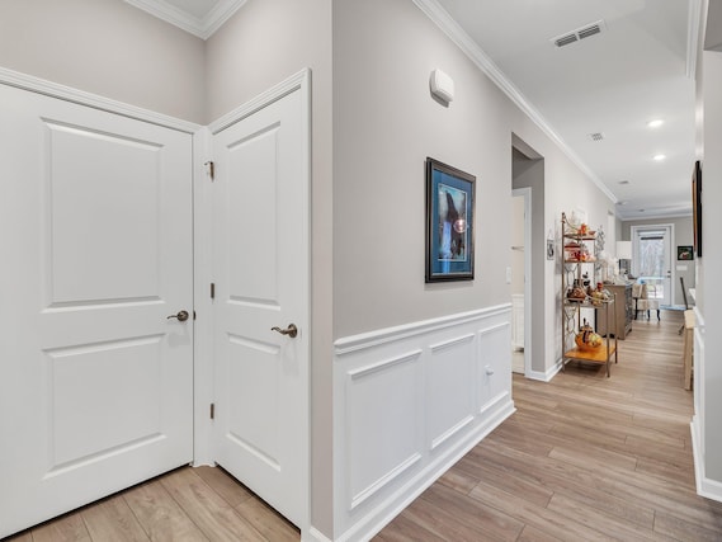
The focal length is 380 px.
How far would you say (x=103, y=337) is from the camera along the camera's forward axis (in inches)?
74.1

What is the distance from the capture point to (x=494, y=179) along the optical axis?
9.21 feet

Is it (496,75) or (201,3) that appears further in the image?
(496,75)

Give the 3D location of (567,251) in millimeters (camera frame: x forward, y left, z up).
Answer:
(4554, -2510, 229)

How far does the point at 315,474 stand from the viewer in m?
1.62

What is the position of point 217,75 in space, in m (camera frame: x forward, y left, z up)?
(2.17, 0.83, 1.13)

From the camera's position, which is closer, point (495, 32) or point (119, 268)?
point (119, 268)

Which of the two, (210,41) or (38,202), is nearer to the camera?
(38,202)

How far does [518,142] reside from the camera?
338 cm

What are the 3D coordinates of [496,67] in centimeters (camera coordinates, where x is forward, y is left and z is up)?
(277, -100, 150)

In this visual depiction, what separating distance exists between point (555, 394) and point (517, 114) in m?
2.56

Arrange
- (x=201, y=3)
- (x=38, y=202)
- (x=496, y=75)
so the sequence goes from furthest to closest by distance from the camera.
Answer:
(x=496, y=75)
(x=201, y=3)
(x=38, y=202)

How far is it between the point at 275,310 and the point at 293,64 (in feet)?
3.70

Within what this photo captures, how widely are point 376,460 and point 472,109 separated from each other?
2222mm

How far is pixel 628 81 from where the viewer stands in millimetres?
3006

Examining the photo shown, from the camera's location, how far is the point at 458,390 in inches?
93.9

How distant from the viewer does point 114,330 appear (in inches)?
75.4

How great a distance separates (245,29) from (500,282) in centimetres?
237

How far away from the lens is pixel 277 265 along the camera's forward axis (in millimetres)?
1798

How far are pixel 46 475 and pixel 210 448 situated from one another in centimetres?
76

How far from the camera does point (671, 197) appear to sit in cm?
798

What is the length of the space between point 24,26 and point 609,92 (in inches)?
154

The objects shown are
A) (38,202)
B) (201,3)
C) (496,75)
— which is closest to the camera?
(38,202)
